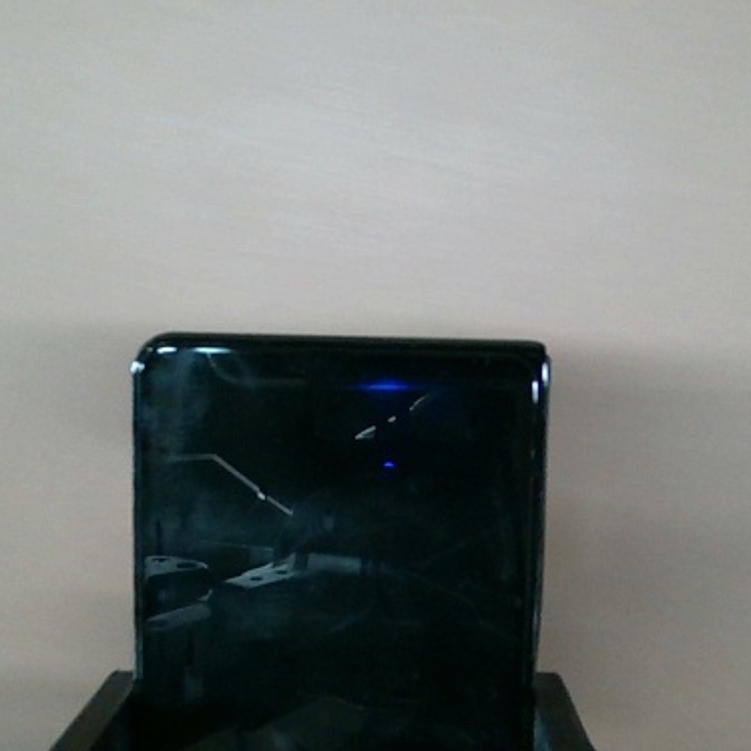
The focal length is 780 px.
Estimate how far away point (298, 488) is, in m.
0.128
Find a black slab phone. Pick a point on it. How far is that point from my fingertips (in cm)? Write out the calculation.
Where the fingertips would meet: at (335, 702), depth ≈ 16.4 cm
Black slab phone: at (340, 490), depth ≈ 12.8 cm
Ahead = object depth − fingertip depth = 12.8 − 16.4 = -3.6 cm
Right of the fingertips ≈ 0.3 cm
Down from the fingertips ≈ -4.9 cm
Distance = √(ahead² + right² + down²) = √((-3.6)² + 0.3² + (-4.9)²) = 6.1 cm
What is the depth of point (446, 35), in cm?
18.8
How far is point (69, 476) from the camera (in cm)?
21.4
